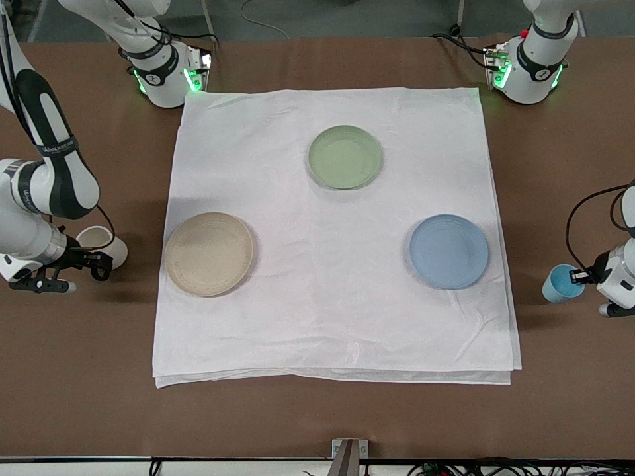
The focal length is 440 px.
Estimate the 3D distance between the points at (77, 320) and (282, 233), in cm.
54.7
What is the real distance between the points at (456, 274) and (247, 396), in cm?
58.1
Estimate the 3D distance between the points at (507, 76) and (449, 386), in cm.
86.9
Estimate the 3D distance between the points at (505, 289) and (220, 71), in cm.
103.9
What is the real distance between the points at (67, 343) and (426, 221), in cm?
93.6
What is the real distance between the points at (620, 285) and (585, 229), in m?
0.43
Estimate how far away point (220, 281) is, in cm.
109.0
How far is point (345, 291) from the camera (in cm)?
109.0
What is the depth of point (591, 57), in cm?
133.6
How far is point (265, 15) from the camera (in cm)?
249.2
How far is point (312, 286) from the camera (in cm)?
108.8
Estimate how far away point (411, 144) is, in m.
1.23
